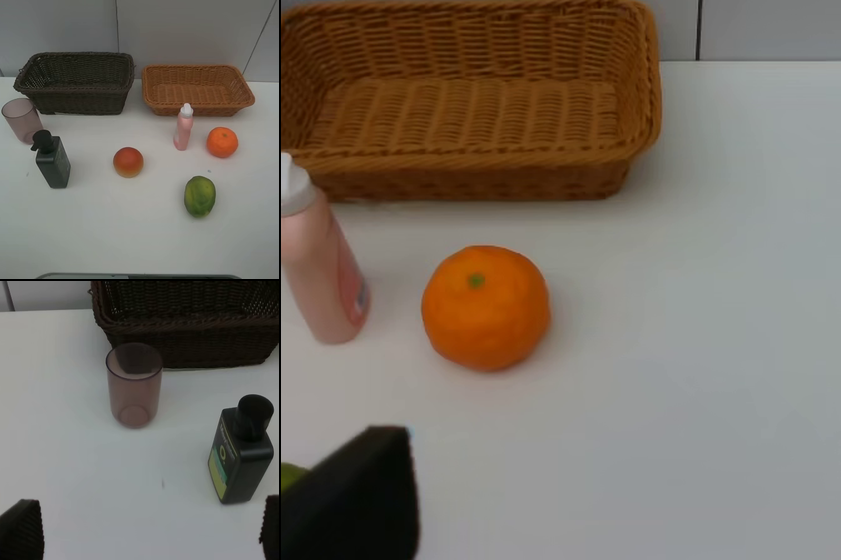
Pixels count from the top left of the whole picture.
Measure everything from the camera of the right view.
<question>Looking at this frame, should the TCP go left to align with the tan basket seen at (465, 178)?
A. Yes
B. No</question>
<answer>A</answer>
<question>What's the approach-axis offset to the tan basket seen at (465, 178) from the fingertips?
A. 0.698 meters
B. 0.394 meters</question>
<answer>B</answer>
